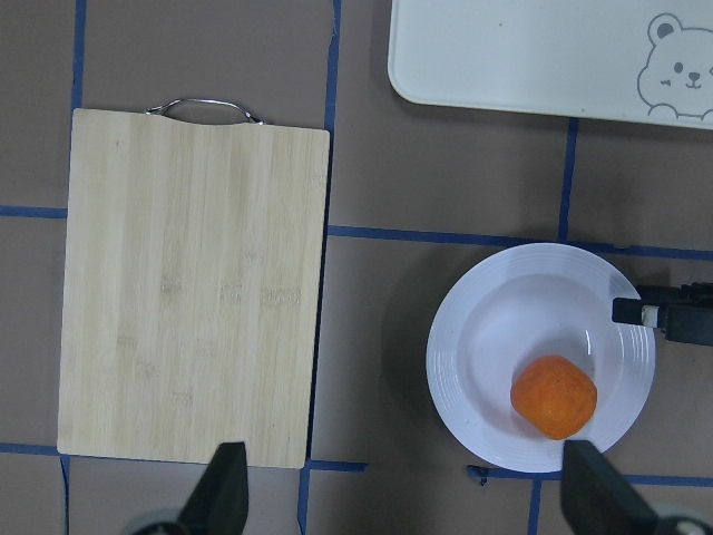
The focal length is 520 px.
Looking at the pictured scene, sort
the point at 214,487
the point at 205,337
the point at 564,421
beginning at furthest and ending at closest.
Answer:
the point at 205,337, the point at 564,421, the point at 214,487

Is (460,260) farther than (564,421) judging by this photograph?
Yes

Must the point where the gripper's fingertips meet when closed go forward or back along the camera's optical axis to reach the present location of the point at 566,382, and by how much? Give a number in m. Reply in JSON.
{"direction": "forward", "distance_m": 0.303}

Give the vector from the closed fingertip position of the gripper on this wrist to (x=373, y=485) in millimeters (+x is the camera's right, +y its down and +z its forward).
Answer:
(2, 164, 370)

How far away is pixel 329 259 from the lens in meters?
0.510

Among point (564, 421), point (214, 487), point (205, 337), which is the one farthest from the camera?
point (205, 337)

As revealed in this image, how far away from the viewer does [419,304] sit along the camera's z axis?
0.519 metres

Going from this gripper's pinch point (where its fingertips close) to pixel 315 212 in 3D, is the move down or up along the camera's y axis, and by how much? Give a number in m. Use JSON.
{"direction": "up", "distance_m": 0.112}

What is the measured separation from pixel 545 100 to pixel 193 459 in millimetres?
491

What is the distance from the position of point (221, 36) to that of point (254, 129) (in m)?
0.097

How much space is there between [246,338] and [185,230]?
0.386ft

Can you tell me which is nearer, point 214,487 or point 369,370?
point 214,487

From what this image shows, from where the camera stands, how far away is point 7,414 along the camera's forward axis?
506 mm

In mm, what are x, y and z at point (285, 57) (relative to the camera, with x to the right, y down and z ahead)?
(-70, -203, 494)

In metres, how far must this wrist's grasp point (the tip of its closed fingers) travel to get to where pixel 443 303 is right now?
0.334

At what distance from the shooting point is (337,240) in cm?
50.9

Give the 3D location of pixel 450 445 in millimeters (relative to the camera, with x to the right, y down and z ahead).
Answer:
(94, 181, 532)

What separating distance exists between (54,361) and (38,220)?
0.453 feet

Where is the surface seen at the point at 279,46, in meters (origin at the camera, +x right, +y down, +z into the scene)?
(-0.077, -0.213, 0.493)

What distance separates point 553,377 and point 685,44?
35.5 cm

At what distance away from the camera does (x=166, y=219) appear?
0.485 metres

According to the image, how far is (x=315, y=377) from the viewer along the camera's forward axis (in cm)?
51.8

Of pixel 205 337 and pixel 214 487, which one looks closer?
pixel 214 487

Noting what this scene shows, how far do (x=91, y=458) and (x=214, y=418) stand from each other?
134 millimetres

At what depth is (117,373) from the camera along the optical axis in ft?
1.620

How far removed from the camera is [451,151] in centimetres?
50.8

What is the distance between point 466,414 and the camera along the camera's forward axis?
1.641 ft
